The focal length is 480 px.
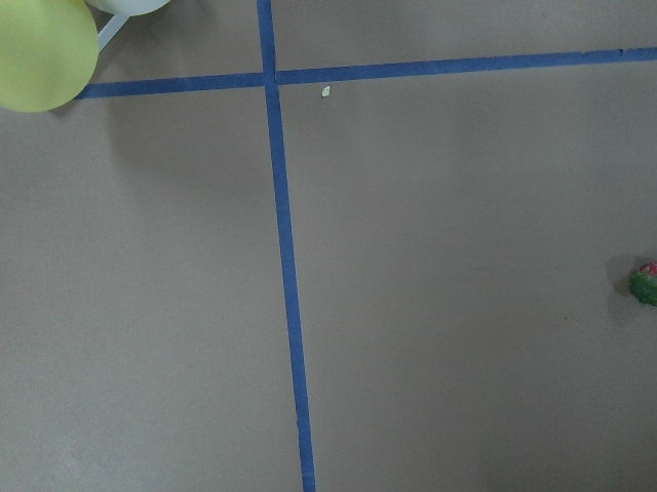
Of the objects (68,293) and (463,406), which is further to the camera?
(463,406)

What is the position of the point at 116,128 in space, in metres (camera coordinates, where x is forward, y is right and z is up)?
(0.337, -0.150, 0.085)

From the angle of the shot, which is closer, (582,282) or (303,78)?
(303,78)

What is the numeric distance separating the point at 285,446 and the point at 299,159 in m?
0.219

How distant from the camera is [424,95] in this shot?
35.2cm

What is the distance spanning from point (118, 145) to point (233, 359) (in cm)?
17.6

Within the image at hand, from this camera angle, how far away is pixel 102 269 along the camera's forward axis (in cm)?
34.5

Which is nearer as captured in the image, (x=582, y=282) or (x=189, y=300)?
(x=189, y=300)

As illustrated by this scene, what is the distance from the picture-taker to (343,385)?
1.207ft

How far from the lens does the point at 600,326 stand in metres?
0.380

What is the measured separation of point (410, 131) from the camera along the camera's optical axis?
354 millimetres

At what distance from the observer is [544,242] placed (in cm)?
37.0

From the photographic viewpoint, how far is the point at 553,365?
380 mm

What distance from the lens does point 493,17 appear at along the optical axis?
0.351m

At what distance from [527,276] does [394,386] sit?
134 millimetres

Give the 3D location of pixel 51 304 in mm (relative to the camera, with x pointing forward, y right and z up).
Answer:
(345, -201, -41)

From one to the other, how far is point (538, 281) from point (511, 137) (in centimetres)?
11.3

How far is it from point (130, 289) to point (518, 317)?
0.295 metres

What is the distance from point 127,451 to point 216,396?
78 mm

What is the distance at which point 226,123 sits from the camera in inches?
13.51

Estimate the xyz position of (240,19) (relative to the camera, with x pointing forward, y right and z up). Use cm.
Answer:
(33.7, -6.2, 16.2)
